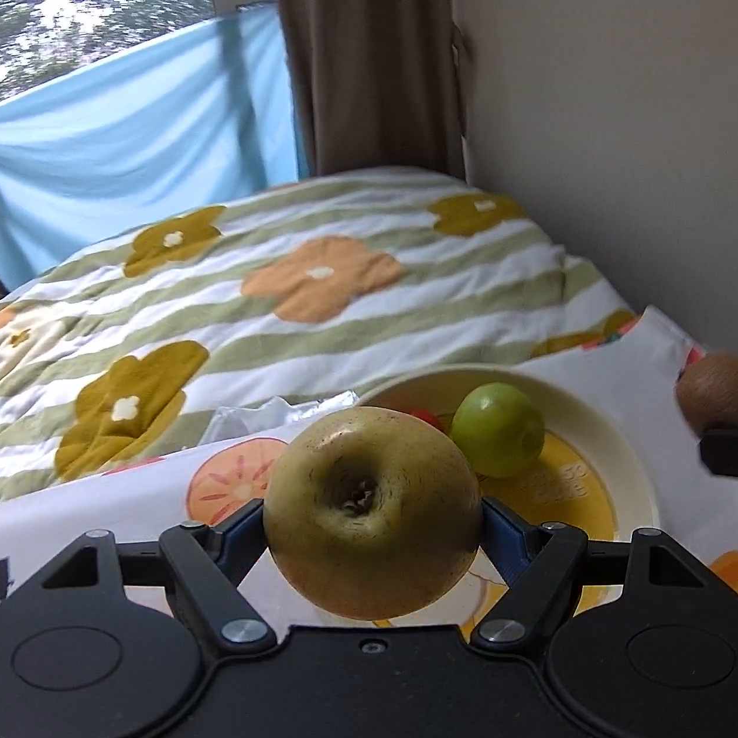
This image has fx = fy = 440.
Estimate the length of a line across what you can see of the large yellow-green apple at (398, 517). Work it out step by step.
True span: about 6.2 cm
Endpoints: (265, 498), (479, 530)
Apparent span = sqrt((479 - 265)^2 + (530 - 498)^2) = 216 px
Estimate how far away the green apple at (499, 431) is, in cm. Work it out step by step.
True span: about 5.2 cm
Endpoints: (469, 394), (528, 466)
Apparent span = sqrt((528 - 469)^2 + (466 - 394)^2) = 93 px
Distance = focal length * true span / apparent span = 440 * 5.2 / 93 = 24.6 cm
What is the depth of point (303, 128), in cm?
114.8
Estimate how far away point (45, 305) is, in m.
0.82
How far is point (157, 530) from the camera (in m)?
0.25
